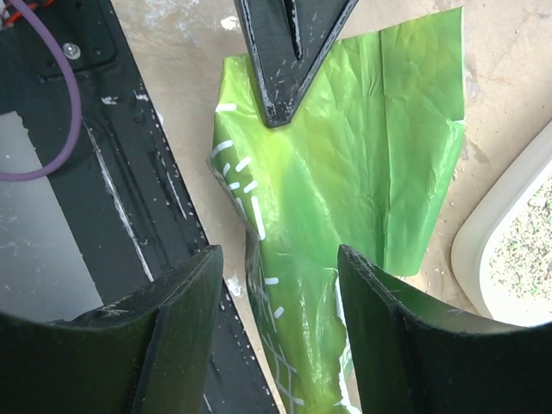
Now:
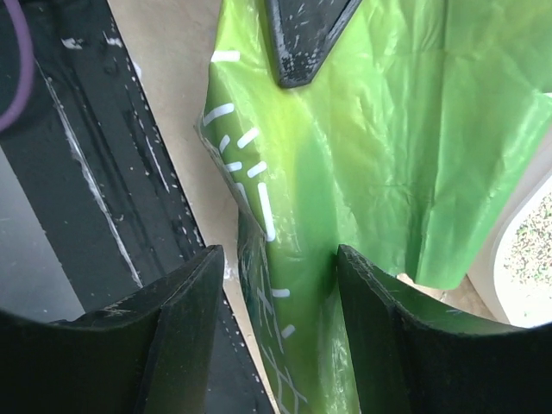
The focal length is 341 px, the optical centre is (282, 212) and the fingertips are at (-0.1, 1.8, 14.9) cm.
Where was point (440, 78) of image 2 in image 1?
[384, 114]
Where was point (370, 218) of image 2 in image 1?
[345, 223]
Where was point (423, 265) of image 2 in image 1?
[387, 257]
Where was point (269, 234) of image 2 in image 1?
[261, 234]
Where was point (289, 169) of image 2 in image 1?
[276, 185]
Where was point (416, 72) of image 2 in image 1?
[367, 111]
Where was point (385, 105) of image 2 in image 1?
[347, 136]
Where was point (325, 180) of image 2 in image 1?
[307, 195]
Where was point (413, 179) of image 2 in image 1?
[374, 191]
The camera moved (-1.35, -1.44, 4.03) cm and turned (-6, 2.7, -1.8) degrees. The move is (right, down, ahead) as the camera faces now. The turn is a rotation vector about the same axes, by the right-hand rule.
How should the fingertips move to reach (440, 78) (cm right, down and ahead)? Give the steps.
In image 1: (384, 114)
Lens distortion: small
Without the rotation = (384, 114) rotated by (6, -2.7, 1.8) degrees = (374, 79)
Parallax in x = 374 - 440 = -66 px
Pixels from centre = 374 - 282 = 92 px
Depth = (focal length * move right - pixels from centre * move ahead) / parallax = (341 * (-1.35) - 92 * 4.03) / (-66) = (-460.35 - 370.76) / (-66) = -831.11 / (-66) = 12.6 cm
Right of the camera = (x - centre x) * depth / focal length = (440 - 282) * 12.6 / 341 = 5.8 cm
Down from the camera = (y - centre y) * depth / focal length = (78 - 212) * 12.6 / 341 = -5.0 cm
Offset = (right, down, depth) - fingertips = (5.8, -5.0, 12.6) - (-0.1, 1.8, 14.9) = (5.9, -6.8, -2.3) cm
If I closed now, would that point be between the fingertips? no
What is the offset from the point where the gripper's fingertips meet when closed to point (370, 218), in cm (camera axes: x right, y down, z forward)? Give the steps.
In image 1: (345, 223)
Lens distortion: small
Without the rotation = (345, 223) rotated by (6, -2.7, 1.8) degrees = (329, 189)
Parallax in x = 329 - 370 = -41 px
Pixels from centre = 329 - 282 = 47 px
Depth = (focal length * move right - pixels from centre * move ahead) / parallax = (341 * (-1.35) - 47 * 4.03) / (-41) = (-460.35 - 189.41) / (-41) = -649.76 / (-41) = 15.8 cm
Right of the camera = (x - centre x) * depth / focal length = (370 - 282) * 15.8 / 341 = 4.1 cm
Down from the camera = (y - centre y) * depth / focal length = (218 - 212) * 15.8 / 341 = 0.3 cm
Offset = (right, down, depth) - fingertips = (4.1, 0.3, 15.8) - (-0.1, 1.8, 14.9) = (4.2, -1.5, 0.9) cm
If I closed now, would that point be between the fingertips? no
